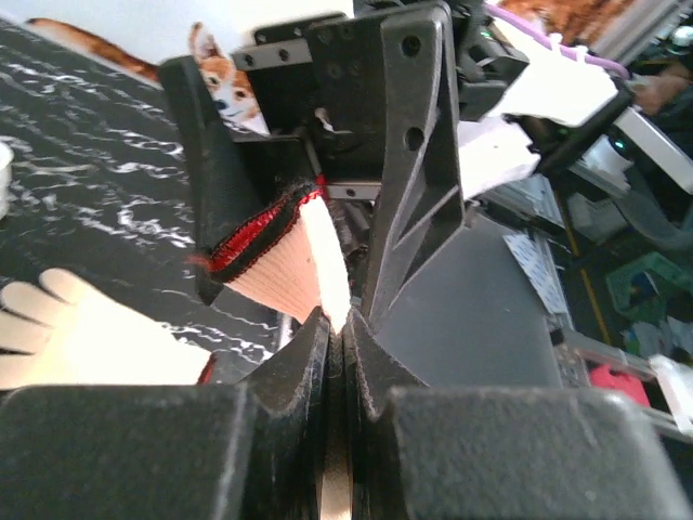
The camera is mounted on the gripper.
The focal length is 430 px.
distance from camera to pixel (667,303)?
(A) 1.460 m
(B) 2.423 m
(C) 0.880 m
(B)
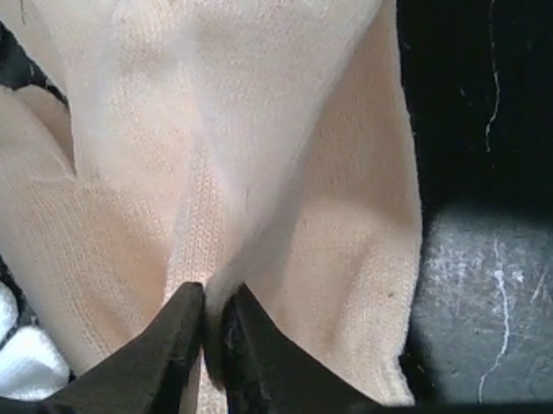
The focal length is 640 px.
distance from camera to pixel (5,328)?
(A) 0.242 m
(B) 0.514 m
(A)
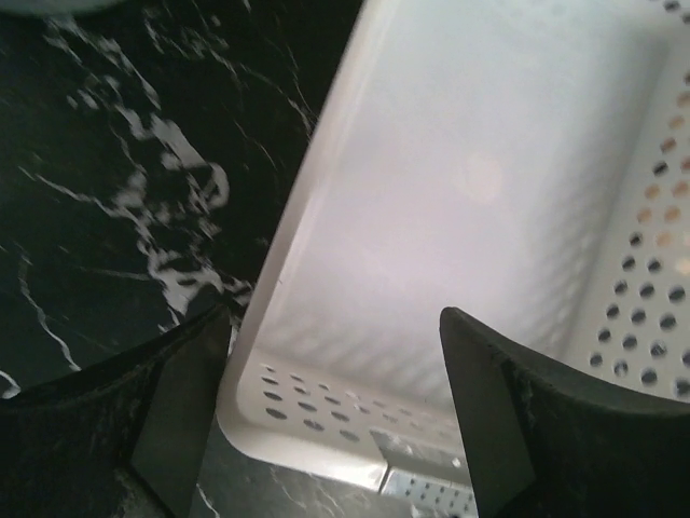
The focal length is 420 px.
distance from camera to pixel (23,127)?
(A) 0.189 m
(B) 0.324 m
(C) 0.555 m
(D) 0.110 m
(A)
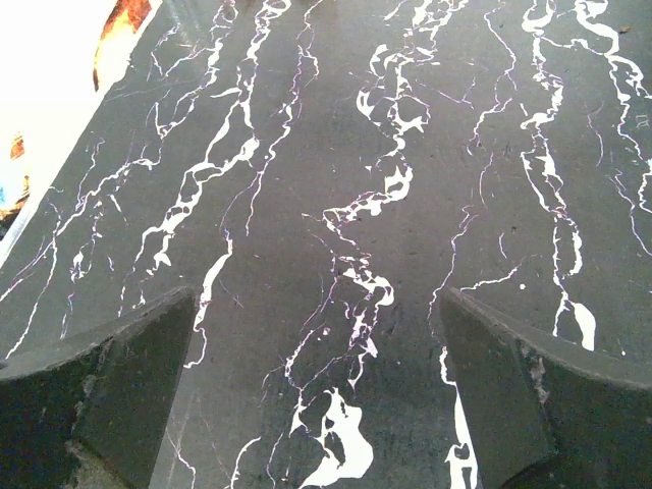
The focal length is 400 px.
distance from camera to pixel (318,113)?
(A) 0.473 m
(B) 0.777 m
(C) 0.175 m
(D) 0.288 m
(D)
